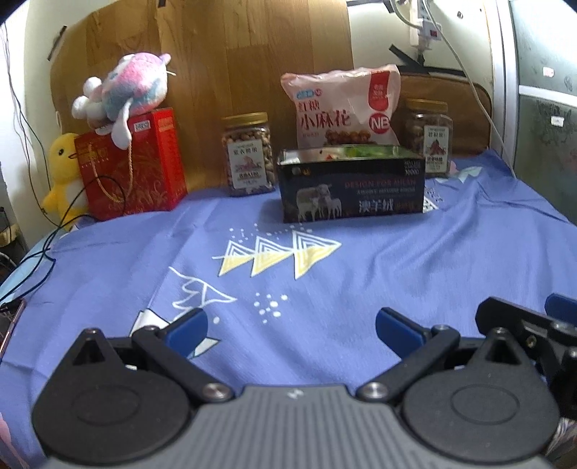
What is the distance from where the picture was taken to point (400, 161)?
317 millimetres

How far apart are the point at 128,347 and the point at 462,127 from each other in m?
0.73

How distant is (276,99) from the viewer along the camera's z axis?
1.627 ft

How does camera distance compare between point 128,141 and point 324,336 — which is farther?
point 128,141

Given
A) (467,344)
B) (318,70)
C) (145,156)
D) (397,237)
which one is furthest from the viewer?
(318,70)

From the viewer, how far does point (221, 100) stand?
0.49m

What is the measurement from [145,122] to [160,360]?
0.46 meters

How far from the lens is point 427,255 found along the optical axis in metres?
0.26

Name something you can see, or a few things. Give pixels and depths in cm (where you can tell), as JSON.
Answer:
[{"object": "blue cloth", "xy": [325, 289], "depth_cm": 24.2}, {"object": "yellow duck toy", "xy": [63, 173]}, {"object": "nut jar", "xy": [247, 153], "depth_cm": 46.0}, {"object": "wooden board", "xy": [252, 72], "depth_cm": 46.2}, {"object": "plush toy", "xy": [123, 94], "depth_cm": 33.4}, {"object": "black open-topped box", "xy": [352, 184], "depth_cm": 33.4}]

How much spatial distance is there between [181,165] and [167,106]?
0.458 feet

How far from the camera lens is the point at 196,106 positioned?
49.0 centimetres

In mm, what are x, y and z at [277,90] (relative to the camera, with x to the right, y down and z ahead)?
(-37, -324, 486)

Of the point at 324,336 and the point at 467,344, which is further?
the point at 324,336

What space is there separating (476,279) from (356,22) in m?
0.55

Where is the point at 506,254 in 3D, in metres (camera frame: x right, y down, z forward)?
(0.251, 0.008, 0.247)

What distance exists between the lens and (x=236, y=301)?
238 mm

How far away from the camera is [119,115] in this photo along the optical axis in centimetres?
34.6

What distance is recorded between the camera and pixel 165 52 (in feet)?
1.35
